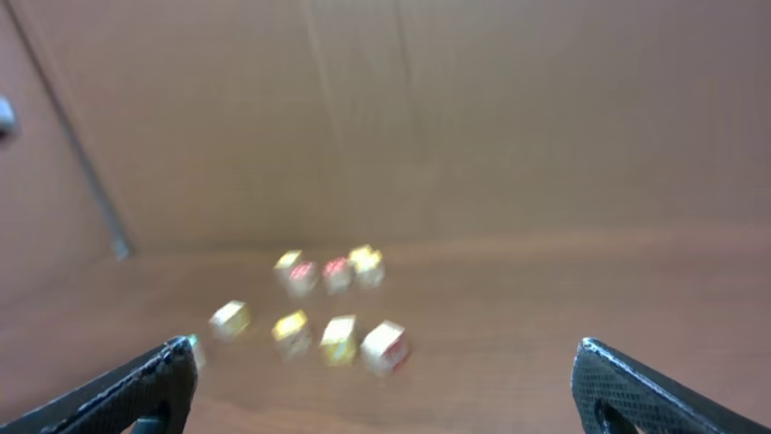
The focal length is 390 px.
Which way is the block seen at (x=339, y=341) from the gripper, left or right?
Left.
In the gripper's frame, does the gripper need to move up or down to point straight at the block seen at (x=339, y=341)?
Down.
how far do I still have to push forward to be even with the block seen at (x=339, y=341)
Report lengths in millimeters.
About 249 millimeters.
